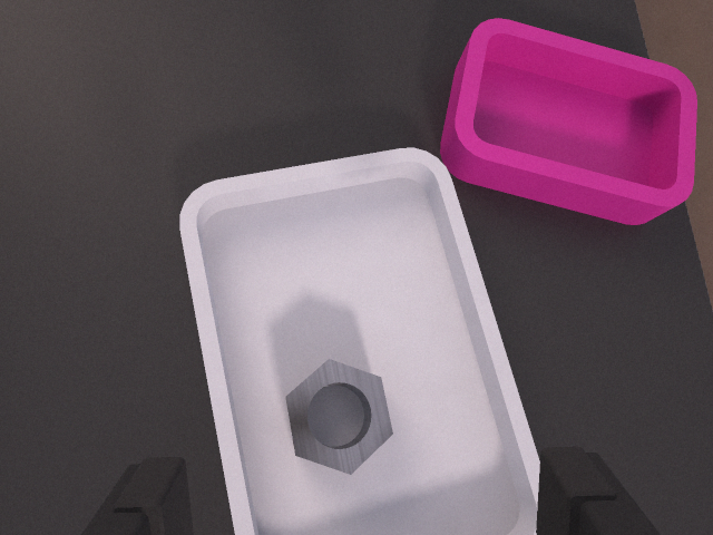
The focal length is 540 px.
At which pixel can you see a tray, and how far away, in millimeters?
(370, 307), 204 millimeters

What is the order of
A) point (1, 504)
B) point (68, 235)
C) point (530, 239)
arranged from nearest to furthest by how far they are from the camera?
point (1, 504) < point (68, 235) < point (530, 239)

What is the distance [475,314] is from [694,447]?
0.102m

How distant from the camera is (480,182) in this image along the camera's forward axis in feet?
0.733

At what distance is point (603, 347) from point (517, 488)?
0.217 ft

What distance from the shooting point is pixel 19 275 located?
194 mm

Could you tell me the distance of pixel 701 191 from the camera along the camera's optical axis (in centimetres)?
69.1

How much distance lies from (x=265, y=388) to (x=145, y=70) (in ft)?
0.452

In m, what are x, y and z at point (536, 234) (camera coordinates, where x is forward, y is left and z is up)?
(0.224, -0.074, 0.014)

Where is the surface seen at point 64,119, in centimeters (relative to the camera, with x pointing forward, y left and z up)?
(21.2, 11.4, 5.8)

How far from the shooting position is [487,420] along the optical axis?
19.8 centimetres

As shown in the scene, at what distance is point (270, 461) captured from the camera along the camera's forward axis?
0.185m

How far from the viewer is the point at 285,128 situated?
0.222 meters

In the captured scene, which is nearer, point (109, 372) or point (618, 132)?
point (109, 372)

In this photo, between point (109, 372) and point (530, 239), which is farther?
point (530, 239)

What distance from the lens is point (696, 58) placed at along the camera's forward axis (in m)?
0.688

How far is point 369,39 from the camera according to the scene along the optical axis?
23.9cm

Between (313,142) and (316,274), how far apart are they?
0.057m

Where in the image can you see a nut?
[371,424]
